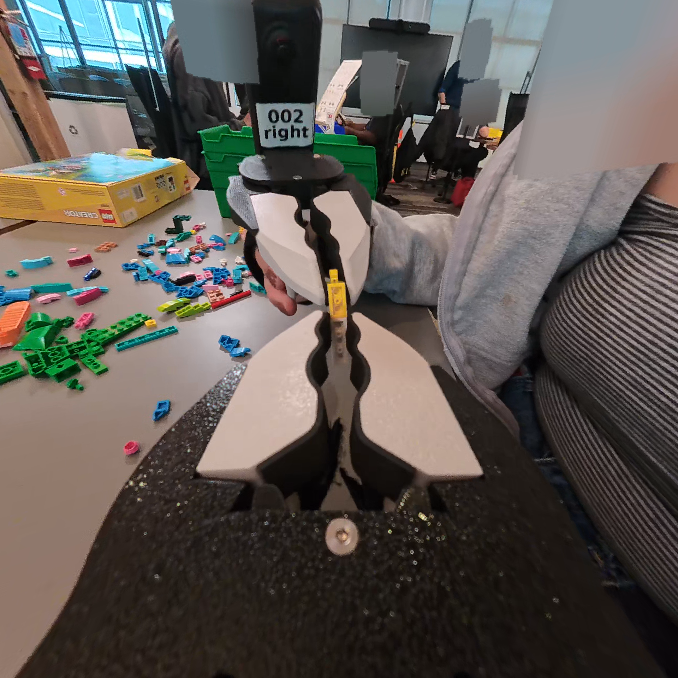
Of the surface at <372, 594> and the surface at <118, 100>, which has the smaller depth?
the surface at <372, 594>
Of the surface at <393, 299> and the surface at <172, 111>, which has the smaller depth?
the surface at <393, 299>
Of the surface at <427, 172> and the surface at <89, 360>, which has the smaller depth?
the surface at <89, 360>
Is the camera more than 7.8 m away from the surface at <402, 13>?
no
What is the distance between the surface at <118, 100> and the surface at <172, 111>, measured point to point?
2.96 m
